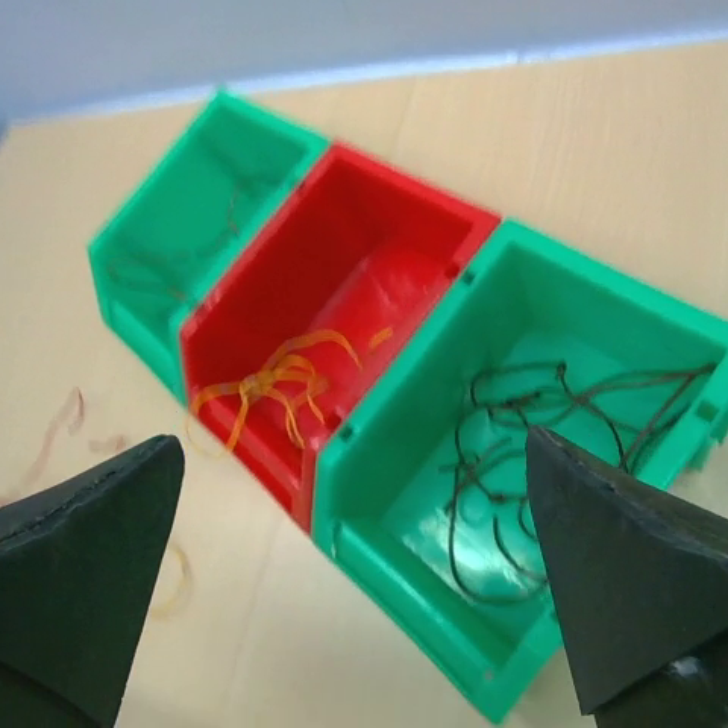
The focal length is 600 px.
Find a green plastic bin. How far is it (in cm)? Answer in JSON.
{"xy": [226, 175], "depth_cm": 42.2}
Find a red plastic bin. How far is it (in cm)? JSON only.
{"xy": [364, 246], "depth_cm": 37.8}
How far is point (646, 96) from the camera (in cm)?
36.0
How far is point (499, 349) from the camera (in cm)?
31.0
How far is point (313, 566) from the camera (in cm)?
33.0
